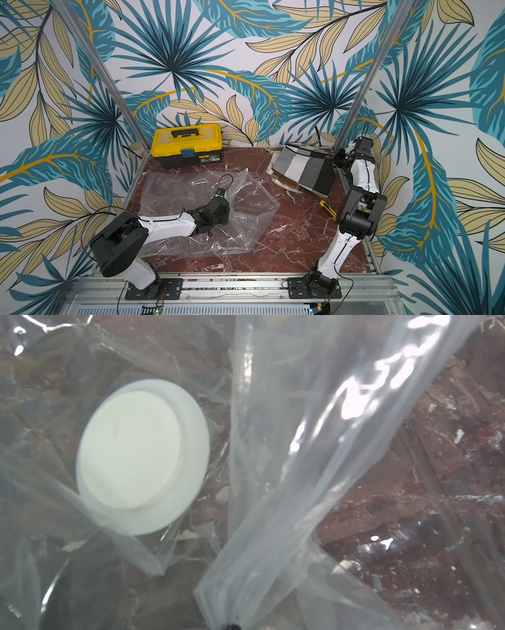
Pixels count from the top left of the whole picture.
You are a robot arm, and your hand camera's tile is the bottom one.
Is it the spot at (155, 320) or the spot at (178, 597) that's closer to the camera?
The spot at (178, 597)
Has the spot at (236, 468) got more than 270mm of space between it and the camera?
No
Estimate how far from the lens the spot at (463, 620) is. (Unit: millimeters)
About 137mm
